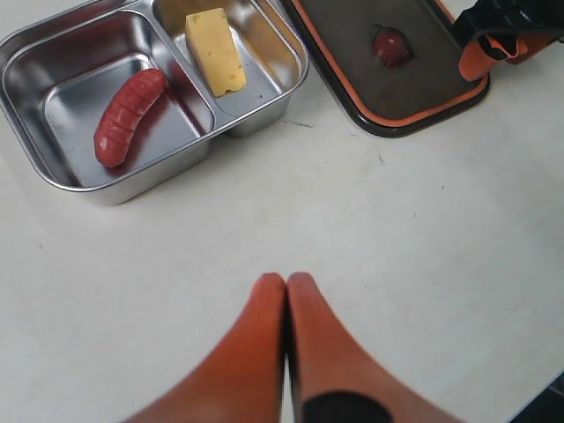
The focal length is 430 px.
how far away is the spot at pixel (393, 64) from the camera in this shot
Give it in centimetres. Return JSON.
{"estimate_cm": 42.6}
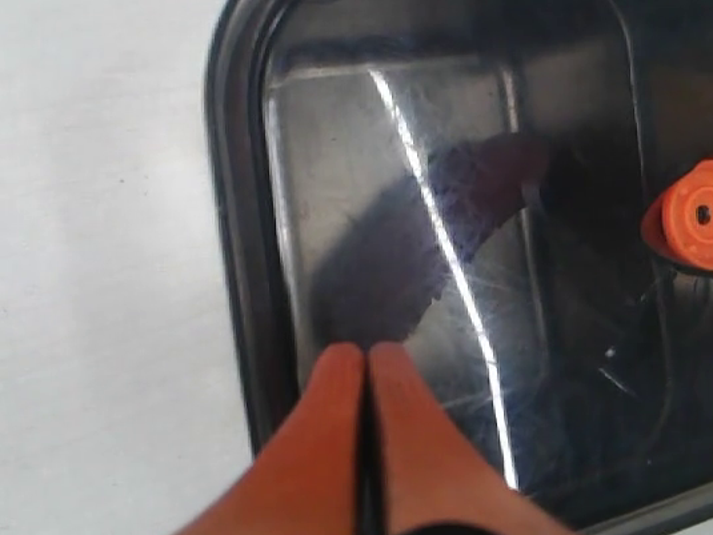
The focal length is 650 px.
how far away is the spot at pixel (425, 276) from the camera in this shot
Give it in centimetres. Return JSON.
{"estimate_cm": 21.9}
